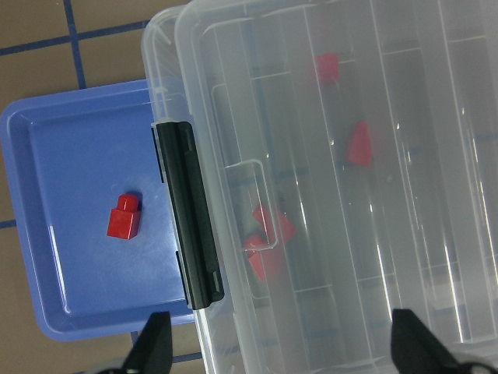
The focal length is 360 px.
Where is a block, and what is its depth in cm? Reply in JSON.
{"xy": [124, 219], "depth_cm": 48.2}
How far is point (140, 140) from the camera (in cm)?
50.0
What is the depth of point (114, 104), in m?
0.49
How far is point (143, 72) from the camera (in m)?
0.49
